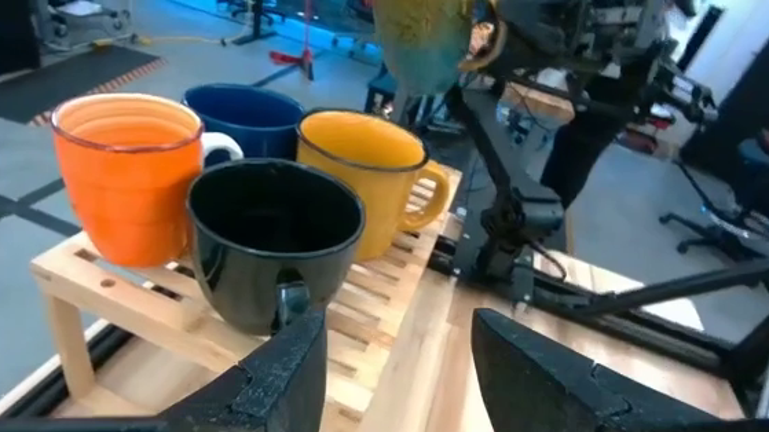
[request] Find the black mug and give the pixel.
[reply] <277, 241>
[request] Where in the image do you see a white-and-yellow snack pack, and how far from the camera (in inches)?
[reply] I don't see the white-and-yellow snack pack anywhere in the frame.
